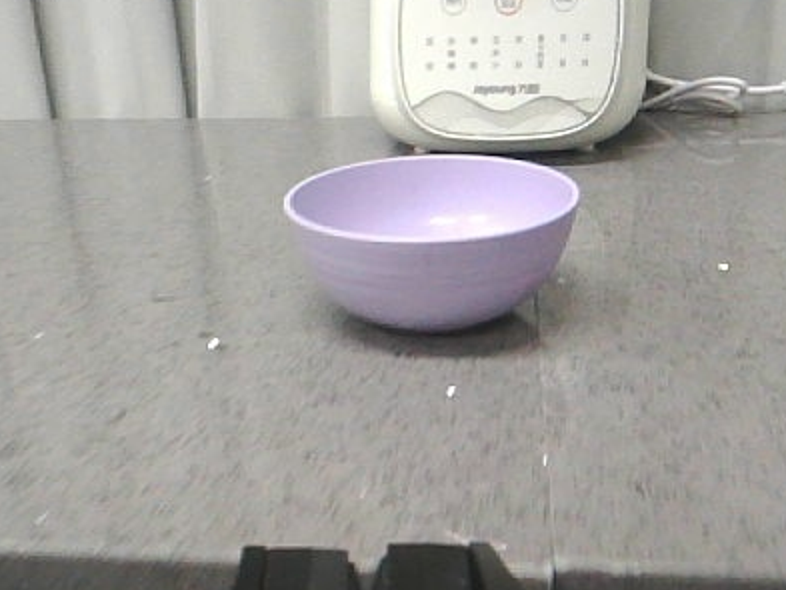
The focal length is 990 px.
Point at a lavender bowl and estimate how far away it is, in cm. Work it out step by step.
Position in the image: (431, 245)
Endpoints: (301, 243), (565, 243)
Apparent size = 565 - 301 = 264 px
Physical size ≈ 11.4 cm
Distance = focal length × physical size / apparent size = 990 × 11.4 / 264 = 42.8 cm
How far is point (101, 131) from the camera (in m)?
0.882
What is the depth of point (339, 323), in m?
0.470
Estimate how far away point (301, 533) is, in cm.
32.0
